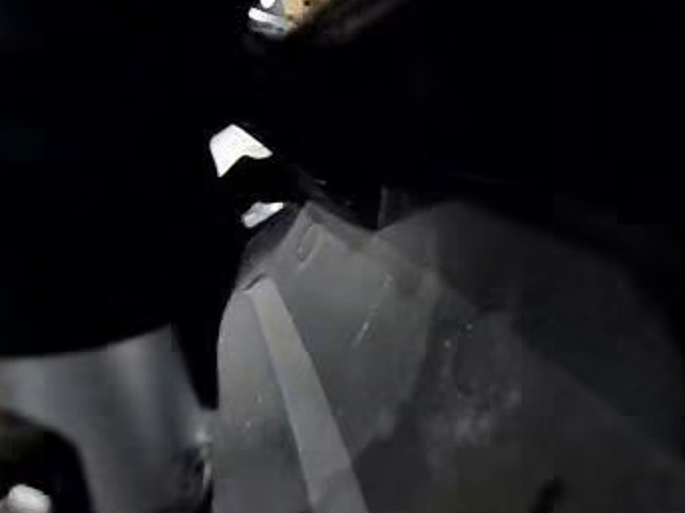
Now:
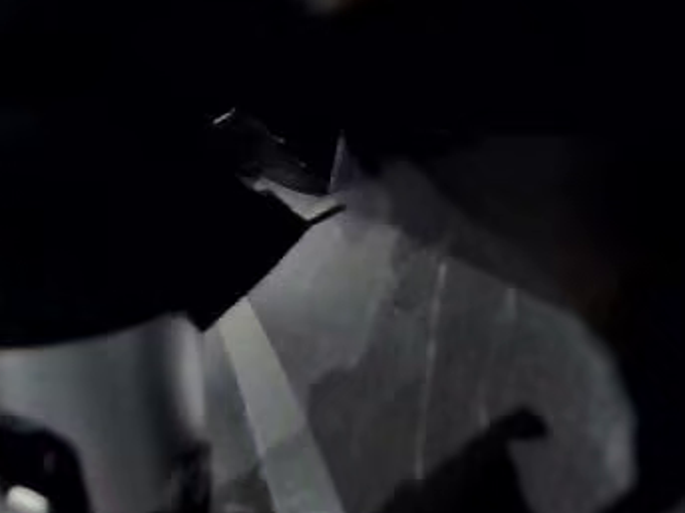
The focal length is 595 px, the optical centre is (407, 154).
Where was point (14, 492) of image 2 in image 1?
on the gripper
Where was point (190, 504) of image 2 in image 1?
on the gripper
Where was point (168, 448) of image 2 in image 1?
on the gripper
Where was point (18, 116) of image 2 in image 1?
on the gripper
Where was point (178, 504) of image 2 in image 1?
on the gripper
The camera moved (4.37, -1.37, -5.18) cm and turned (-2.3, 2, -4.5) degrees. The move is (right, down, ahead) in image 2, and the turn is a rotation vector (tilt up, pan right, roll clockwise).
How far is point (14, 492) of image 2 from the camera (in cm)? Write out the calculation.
Same point in image 1: it moves with the camera, so can't triangulate
Depth ~ 8.8 cm
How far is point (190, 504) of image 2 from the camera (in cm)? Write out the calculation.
Same point in image 1: it moves with the camera, so can't triangulate
Depth ~ 10.4 cm
